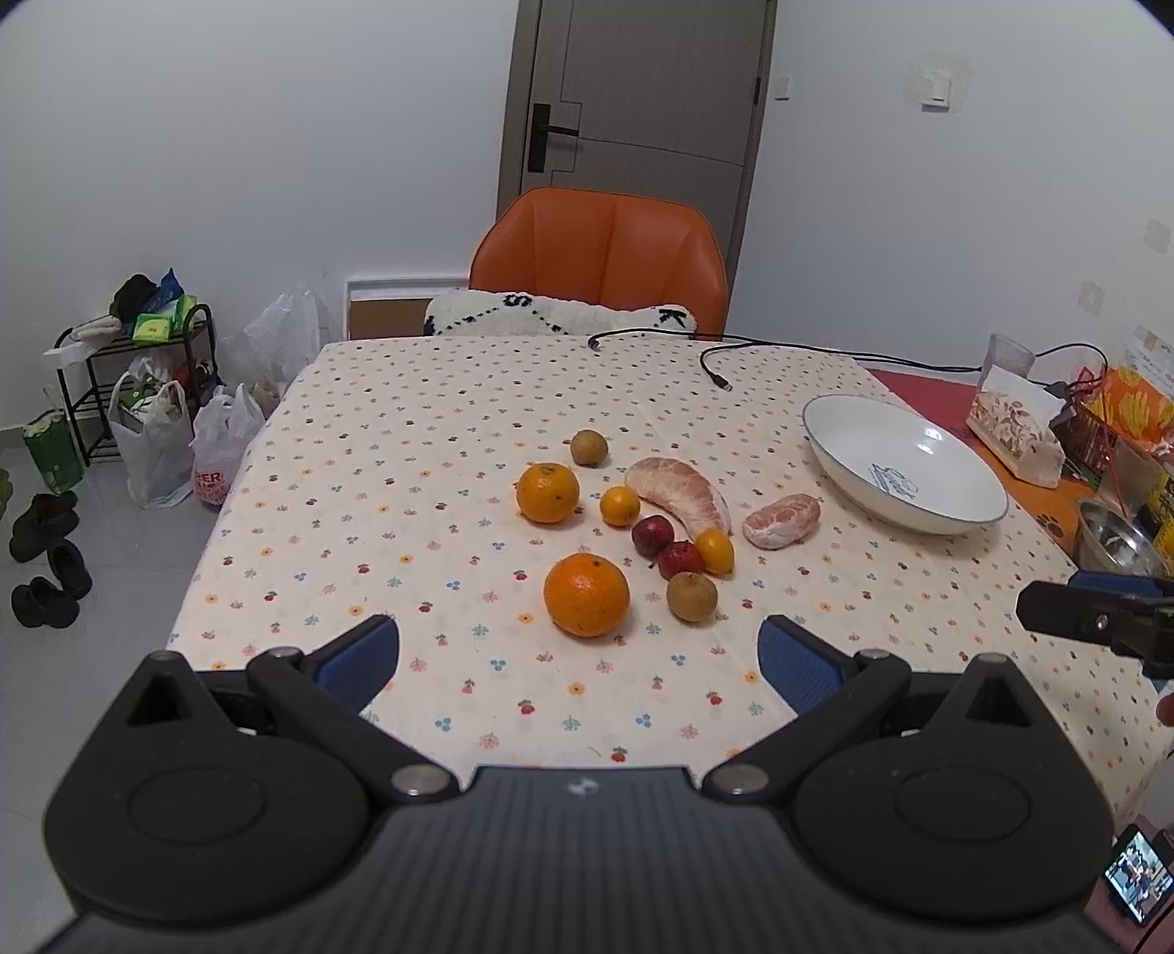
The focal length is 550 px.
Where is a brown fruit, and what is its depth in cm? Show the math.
Position in the image: (690, 594)
Opposite edges: (692, 572), (692, 621)
Span in the image = 621 − 572 = 49 px
True span ≈ 2.6 cm
Depth = focal length × true span ÷ span in the image = 550 × 2.6 ÷ 49 = 29.2 cm
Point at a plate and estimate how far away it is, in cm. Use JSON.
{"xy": [894, 461], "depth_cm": 46.2}
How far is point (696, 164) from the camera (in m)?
1.626
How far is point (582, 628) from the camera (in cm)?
25.9
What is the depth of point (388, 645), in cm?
13.1
